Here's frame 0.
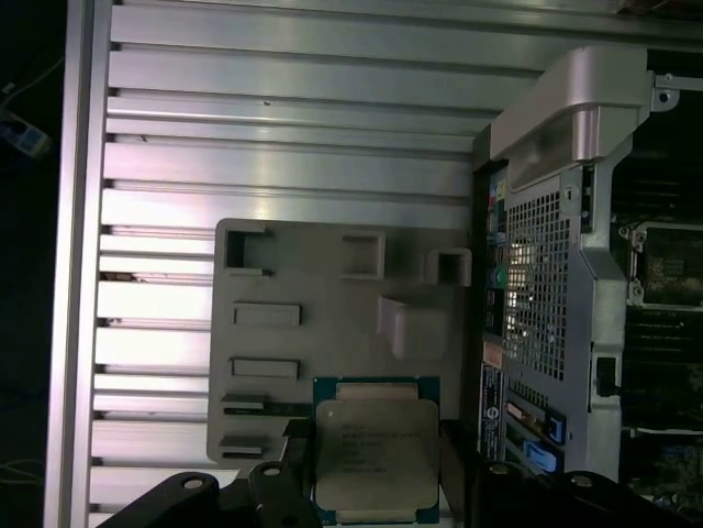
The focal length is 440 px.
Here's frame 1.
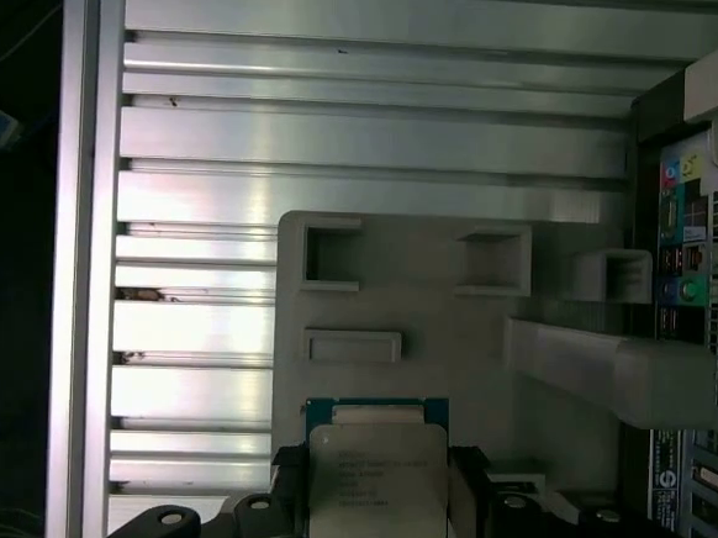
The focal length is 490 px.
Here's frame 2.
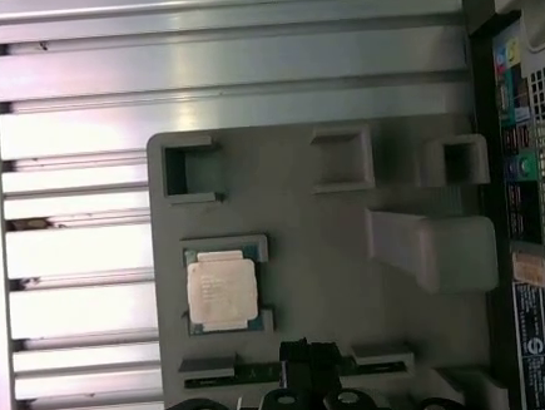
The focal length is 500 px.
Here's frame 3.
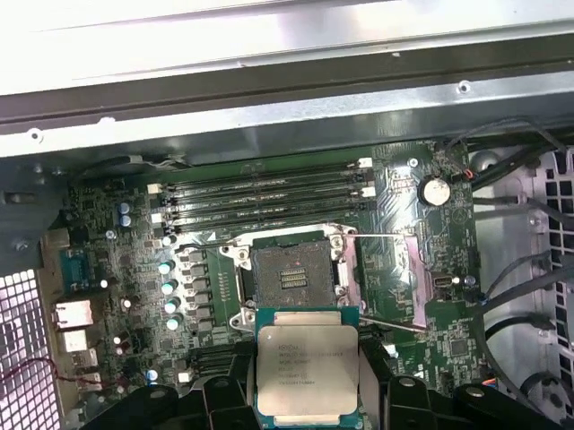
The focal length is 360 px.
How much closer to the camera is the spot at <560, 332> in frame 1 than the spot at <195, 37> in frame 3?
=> 1.6 inches
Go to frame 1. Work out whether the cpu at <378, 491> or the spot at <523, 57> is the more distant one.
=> the spot at <523, 57>
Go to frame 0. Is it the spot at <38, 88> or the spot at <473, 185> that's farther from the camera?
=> the spot at <38, 88>
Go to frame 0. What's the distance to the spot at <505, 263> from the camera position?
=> approx. 13.0 inches
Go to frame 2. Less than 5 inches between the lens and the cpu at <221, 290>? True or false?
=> false
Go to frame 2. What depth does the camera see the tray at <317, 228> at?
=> approx. 12.9 inches
